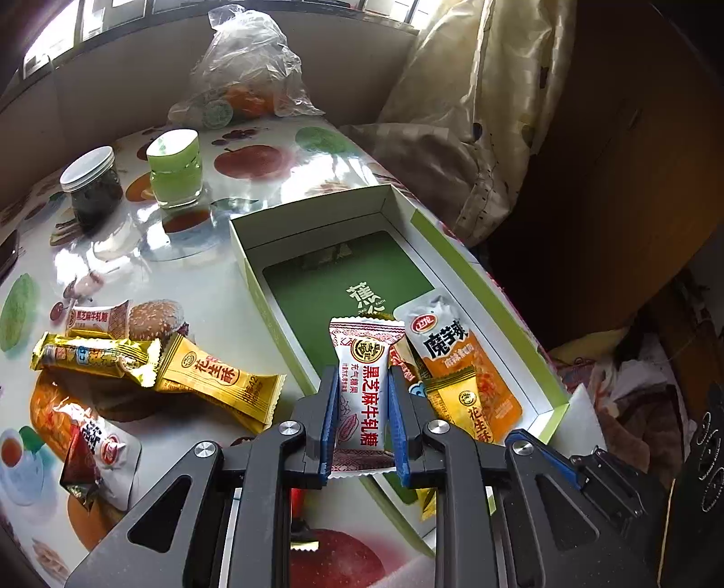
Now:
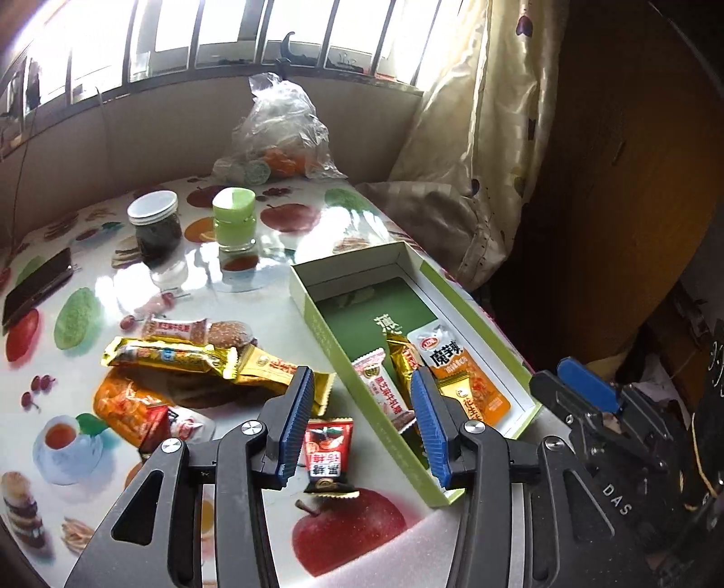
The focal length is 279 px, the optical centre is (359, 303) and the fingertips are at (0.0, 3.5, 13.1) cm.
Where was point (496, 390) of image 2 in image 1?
[506, 390]
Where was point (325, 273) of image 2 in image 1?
[283, 227]
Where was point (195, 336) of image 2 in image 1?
[114, 326]
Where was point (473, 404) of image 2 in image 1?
[480, 413]
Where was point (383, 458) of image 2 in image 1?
[352, 491]
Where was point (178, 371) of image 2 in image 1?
[95, 374]
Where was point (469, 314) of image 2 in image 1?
[479, 284]
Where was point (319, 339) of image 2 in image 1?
[266, 323]
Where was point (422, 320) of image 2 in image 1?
[414, 290]
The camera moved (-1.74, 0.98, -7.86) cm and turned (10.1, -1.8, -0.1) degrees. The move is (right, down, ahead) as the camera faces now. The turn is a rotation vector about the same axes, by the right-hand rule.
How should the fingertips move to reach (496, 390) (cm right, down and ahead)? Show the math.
Same point in image 1: (506, 390)
Lens distortion: large, but it has little effect on this depth
Corrected for the turn = (506, 390) rotated by (-10.1, 1.8, 0.1) degrees = (529, 450)
Disparity in y = 450 - 390 = 60 px
Pixels from centre = 450 - 303 = 147 px
Depth = (focal length * move down - pixels from centre * move ahead) / disparity = (279 * 0.98 - 147 * (-7.86)) / 60 = (273.42 - (-1155.42)) / 60 = 1428.84 / 60 = 23.8 cm
Right of the camera: about 13.3 cm
Down from the camera: about 8.5 cm
From the fingertips = (right, down, depth) - fingertips = (13.3, 8.5, 23.8) - (0.0, 3.5, 13.1) = (13.3, 5.0, 10.7) cm
If I closed now, would that point be between the fingertips? no
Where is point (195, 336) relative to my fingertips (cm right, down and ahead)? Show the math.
Same point in image 1: (114, 326)
Lens distortion: too large to triangulate
Depth: about 21.1 cm
Right of the camera: about -14.2 cm
Down from the camera: about 2.9 cm
From the fingertips = (right, down, depth) - fingertips = (-14.2, 2.9, 21.1) - (0.0, 3.5, 13.1) = (-14.2, -0.6, 8.0) cm
If I closed now, would that point be between the fingertips? no
